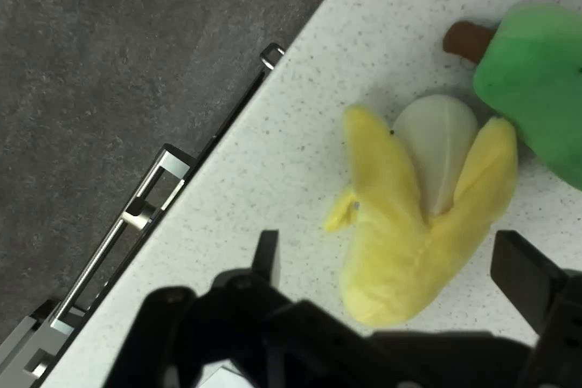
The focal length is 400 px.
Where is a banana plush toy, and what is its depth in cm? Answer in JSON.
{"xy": [418, 238], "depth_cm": 16.7}
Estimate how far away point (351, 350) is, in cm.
8.2
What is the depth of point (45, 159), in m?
1.266
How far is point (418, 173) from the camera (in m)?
0.167
